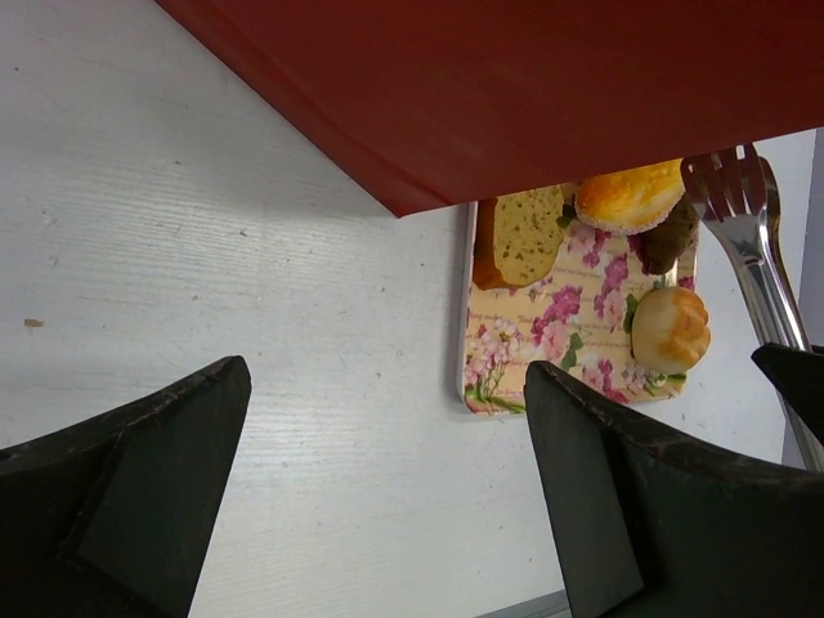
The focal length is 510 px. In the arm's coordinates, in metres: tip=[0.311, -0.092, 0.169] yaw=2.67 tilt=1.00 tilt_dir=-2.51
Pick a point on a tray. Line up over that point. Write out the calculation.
Tray: pixel (568, 321)
Where the gripper would land: (231, 337)
Offset right in the image ≈ 0.273 m
Offset up in the image ≈ 0.001 m
Image right, in the arm's axes = (cos(yaw), sin(yaw)) = (cos(2.67), sin(2.67)) = (-0.891, 0.454)
Image up, in the arm's axes = (-sin(yaw), cos(yaw)) = (-0.454, -0.891)
Move = offset right × image right + offset up × image up = 0.273 × (-0.891, 0.454) + 0.001 × (-0.454, -0.891) = (-0.244, 0.123) m
Goal = tip + move = (0.311, -0.092) + (-0.244, 0.123) = (0.067, 0.031) m
Length of the move = √((-0.244)² + 0.123²) = 0.273 m
Lined up already (within 0.02 m)? 0.273 ≥ 0.02, so no
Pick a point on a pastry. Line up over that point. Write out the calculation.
Pastry: pixel (519, 237)
Where the gripper would land: (231, 337)
Offset right in the image ≈ 0.191 m
Offset up in the image ≈ 0.064 m
Image right, in the arm's axes = (cos(yaw), sin(yaw)) = (cos(2.67), sin(2.67)) = (-0.891, 0.454)
Image up, in the arm's axes = (-sin(yaw), cos(yaw)) = (-0.454, -0.891)
Move = offset right × image right + offset up × image up = 0.191 × (-0.891, 0.454) + 0.064 × (-0.454, -0.891) = (-0.199, 0.030) m
Goal = tip + move = (0.311, -0.092) + (-0.199, 0.030) = (0.112, -0.062) m
Length of the move = √((-0.199)² + 0.030²) = 0.201 m
Lined up already (within 0.02 m)? 0.201 ≥ 0.02, so no
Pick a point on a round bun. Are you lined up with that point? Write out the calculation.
Round bun: pixel (671, 334)
Where the gripper would land: (231, 337)
Offset right in the image ≈ 0.366 m
Offset up in the image ≈ -0.011 m
Image right, in the arm's axes = (cos(yaw), sin(yaw)) = (cos(2.67), sin(2.67)) = (-0.891, 0.454)
Image up, in the arm's axes = (-sin(yaw), cos(yaw)) = (-0.454, -0.891)
Move = offset right × image right + offset up × image up = 0.366 × (-0.891, 0.454) + (-0.011) × (-0.454, -0.891) = (-0.321, 0.176) m
Goal = tip + move = (0.311, -0.092) + (-0.321, 0.176) = (-0.010, 0.084) m
Length of the move = √((-0.321)² + 0.176²) = 0.366 m
Lined up (within 0.02 m)? 0.366 ≥ 0.02, so no
